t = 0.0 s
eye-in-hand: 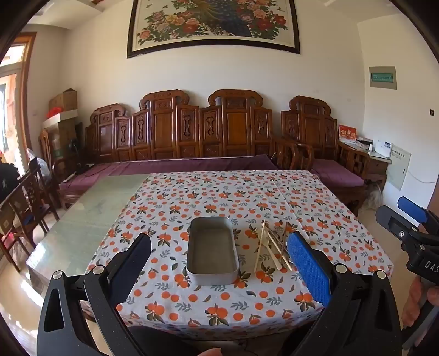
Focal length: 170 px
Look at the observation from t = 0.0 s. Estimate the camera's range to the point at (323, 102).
140.5 centimetres.

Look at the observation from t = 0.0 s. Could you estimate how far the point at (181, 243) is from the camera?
Around 48.6 centimetres.

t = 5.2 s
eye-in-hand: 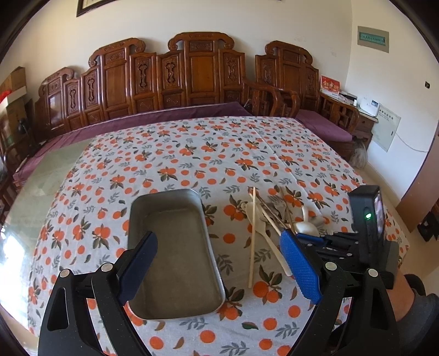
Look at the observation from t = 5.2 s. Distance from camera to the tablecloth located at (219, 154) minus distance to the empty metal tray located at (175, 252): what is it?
by 22.2 centimetres

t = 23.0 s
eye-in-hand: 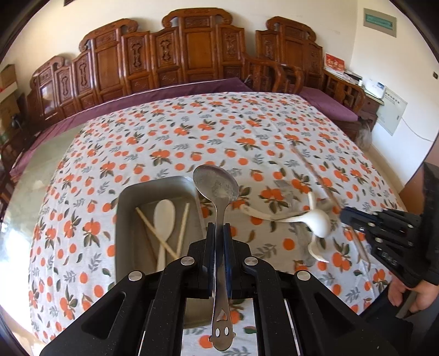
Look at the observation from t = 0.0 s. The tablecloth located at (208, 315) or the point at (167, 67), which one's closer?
Looks like the tablecloth located at (208, 315).

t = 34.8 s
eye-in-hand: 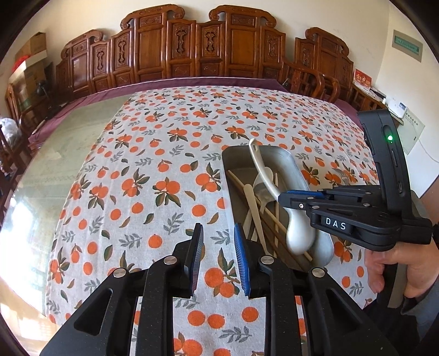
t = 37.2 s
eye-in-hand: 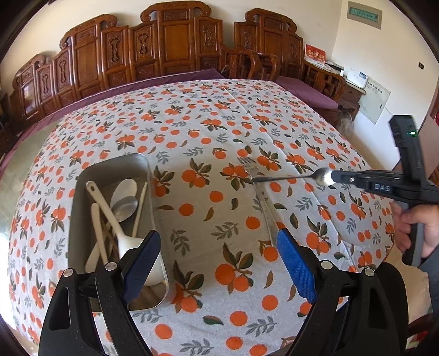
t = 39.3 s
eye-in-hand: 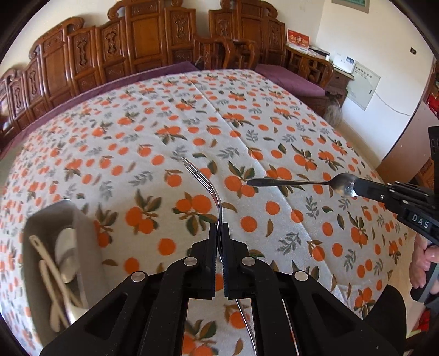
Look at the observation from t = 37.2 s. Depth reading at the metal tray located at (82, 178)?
Depth: 19.7 centimetres.

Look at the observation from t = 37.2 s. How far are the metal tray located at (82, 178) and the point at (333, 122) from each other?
It's about 148.6 centimetres.

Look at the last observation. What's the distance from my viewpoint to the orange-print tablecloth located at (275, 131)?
It's roughly 31.9 centimetres from the lens.

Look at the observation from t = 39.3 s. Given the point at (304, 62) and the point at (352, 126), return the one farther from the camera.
The point at (352, 126).

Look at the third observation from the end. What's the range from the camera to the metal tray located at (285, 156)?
27.9 centimetres.

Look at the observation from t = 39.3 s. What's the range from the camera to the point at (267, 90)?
The point at (267, 90) sits about 45.3 centimetres away.

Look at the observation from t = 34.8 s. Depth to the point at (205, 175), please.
It's about 29.9 centimetres away.

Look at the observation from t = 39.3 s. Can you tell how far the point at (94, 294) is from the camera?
Estimated at 10.2 centimetres.

